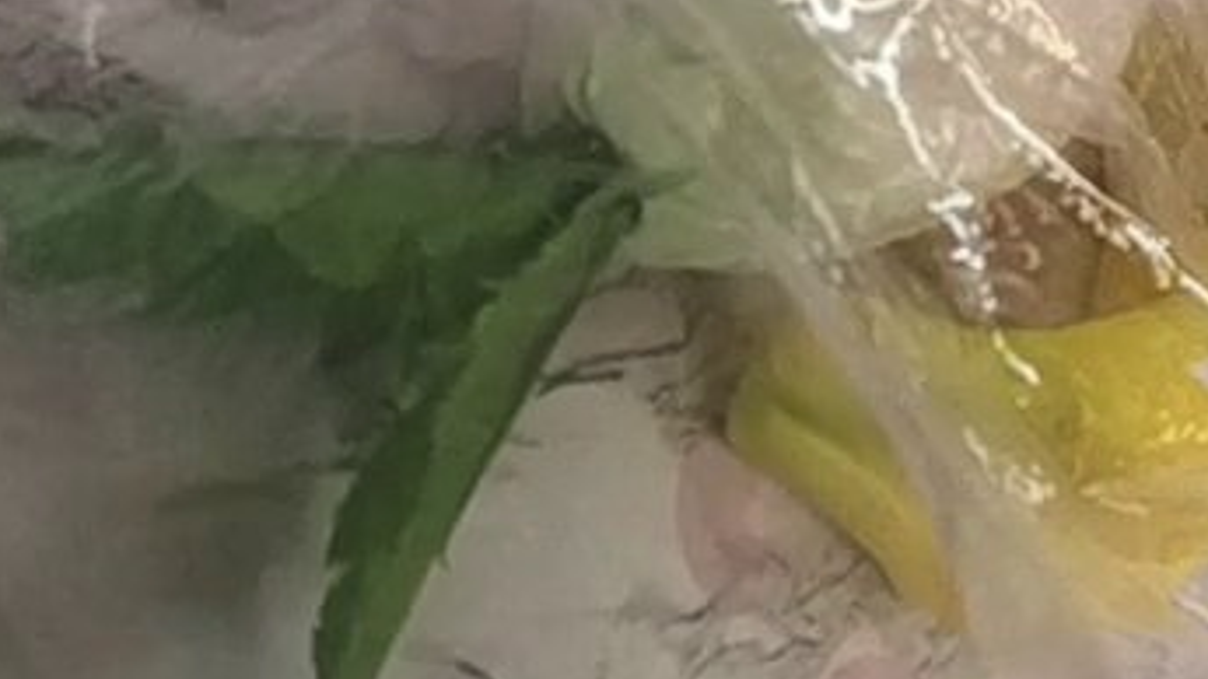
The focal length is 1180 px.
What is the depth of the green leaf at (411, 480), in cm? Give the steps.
Physical span ~ 1.2 cm
Opposite edges: (360, 456), (464, 506)
Span in pixels = sqrt((464 - 360)**2 + (506 - 456)**2) = 115 px
Depth = focal length * physical span / span in pixels = 1180 * 1.2 / 115 = 12.3 cm
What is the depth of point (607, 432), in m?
0.135
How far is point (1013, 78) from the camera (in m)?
0.109
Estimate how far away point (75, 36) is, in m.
0.103
